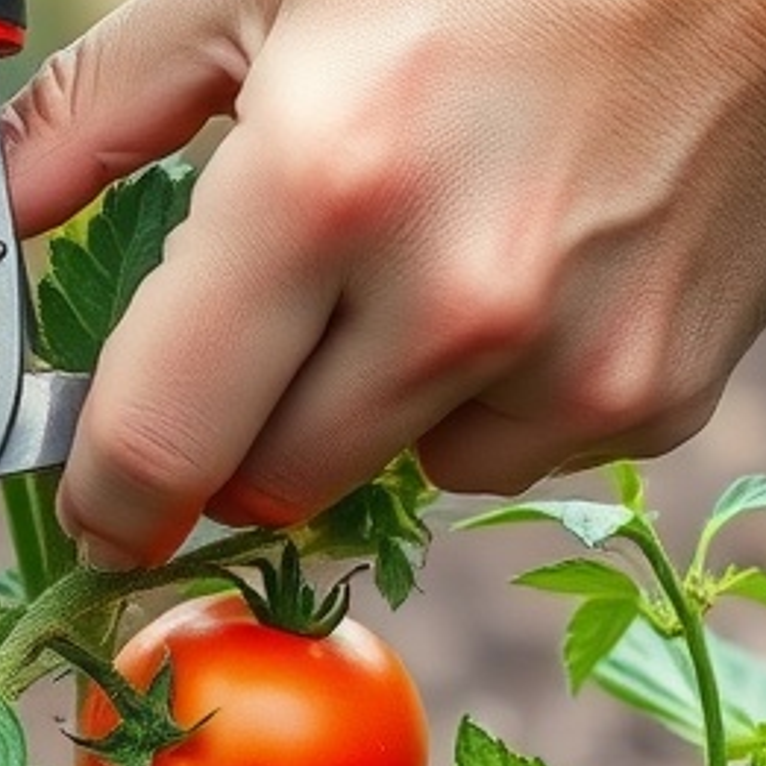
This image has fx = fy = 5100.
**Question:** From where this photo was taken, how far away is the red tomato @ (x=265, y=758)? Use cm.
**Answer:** approximately 73.1 cm

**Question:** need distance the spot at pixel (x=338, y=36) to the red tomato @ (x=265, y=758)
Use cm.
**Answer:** approximately 10.3 cm

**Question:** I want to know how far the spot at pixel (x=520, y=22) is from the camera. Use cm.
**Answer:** approximately 72.5 cm

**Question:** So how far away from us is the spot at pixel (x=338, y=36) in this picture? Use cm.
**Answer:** approximately 72.2 cm

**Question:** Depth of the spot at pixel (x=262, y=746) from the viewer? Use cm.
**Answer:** approximately 73.2 cm

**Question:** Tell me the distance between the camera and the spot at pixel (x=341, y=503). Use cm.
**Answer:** approximately 76.0 cm

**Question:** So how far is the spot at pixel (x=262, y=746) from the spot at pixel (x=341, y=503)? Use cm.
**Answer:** approximately 4.8 cm

